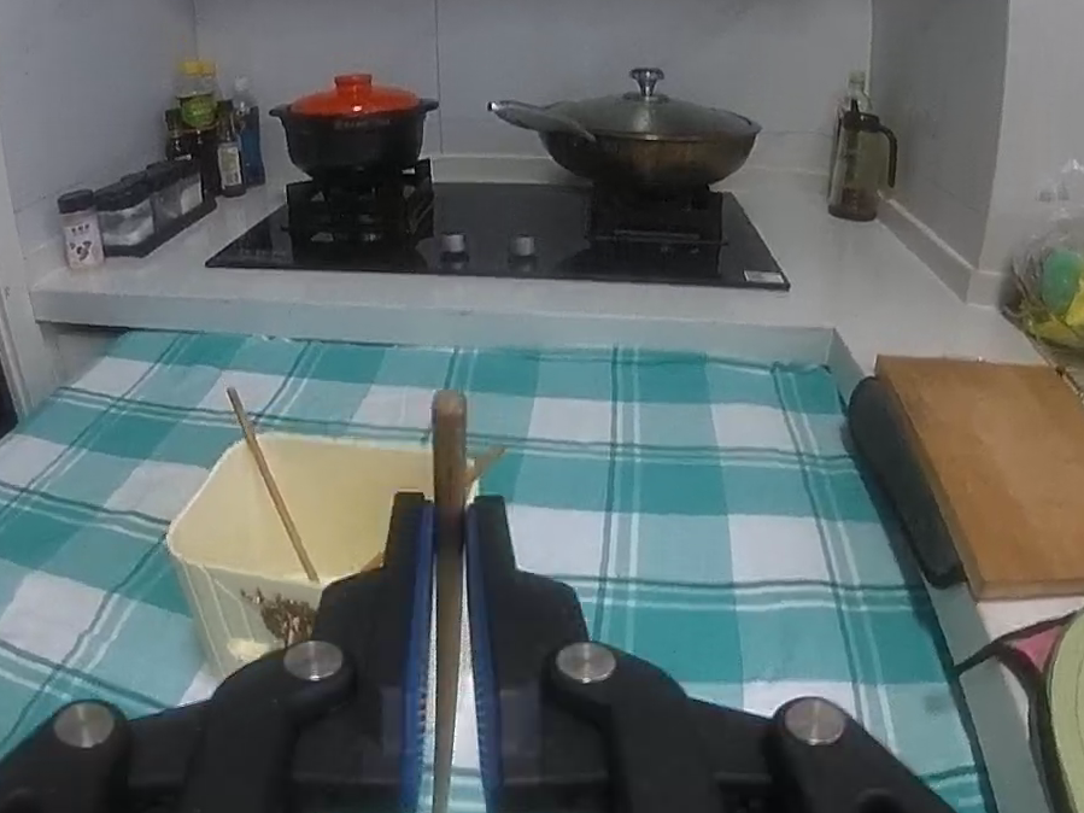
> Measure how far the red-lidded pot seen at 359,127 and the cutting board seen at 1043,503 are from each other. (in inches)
Around 36 inches, point to point.
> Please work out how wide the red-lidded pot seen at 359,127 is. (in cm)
Maybe 21 centimeters.
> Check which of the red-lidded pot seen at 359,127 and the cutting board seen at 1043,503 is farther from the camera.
I'd go with the red-lidded pot.
